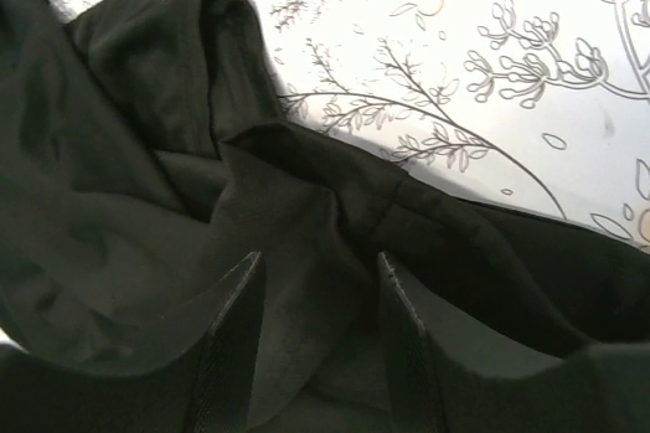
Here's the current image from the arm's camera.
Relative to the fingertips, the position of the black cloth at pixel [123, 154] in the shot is higher.
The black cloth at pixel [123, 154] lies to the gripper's left.
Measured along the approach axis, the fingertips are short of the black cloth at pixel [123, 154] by 8.6 cm.
